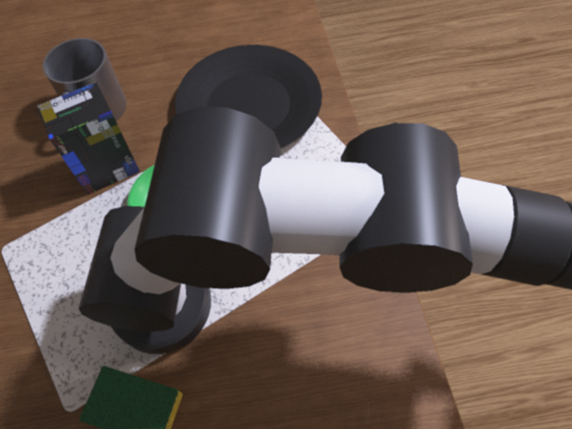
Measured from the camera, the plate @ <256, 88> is 75.0 centimetres away.
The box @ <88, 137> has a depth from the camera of 58.0 centimetres.
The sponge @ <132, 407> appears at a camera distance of 49.7 centimetres.
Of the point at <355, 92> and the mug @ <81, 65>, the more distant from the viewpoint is the point at <355, 92>.
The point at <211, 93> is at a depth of 74.6 centimetres.
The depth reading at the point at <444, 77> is 159.6 centimetres.
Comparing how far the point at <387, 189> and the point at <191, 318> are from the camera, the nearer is the point at <387, 189>.
